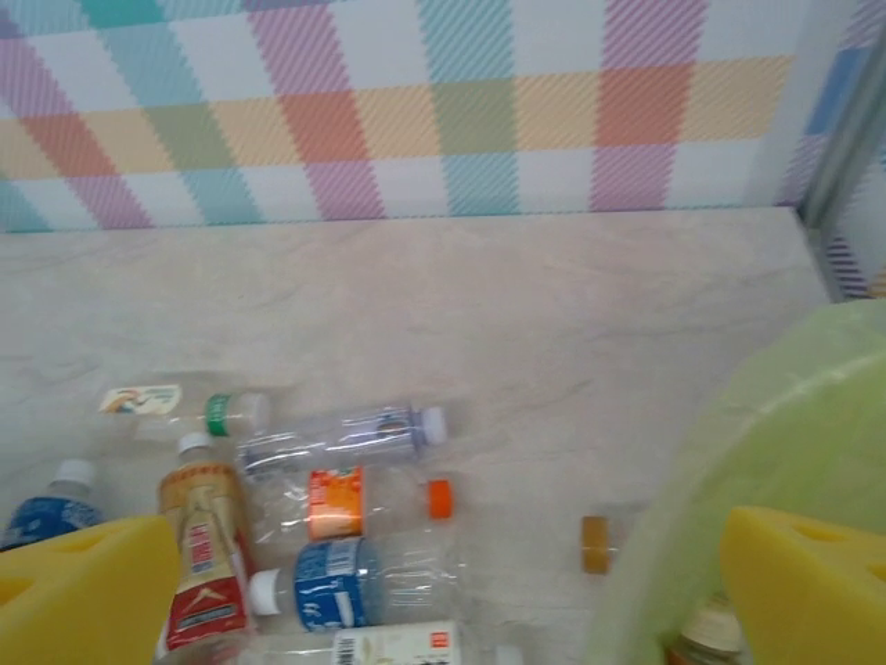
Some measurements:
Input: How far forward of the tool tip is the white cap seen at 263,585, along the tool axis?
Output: 20.3cm
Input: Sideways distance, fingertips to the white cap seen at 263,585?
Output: 12.8cm to the left
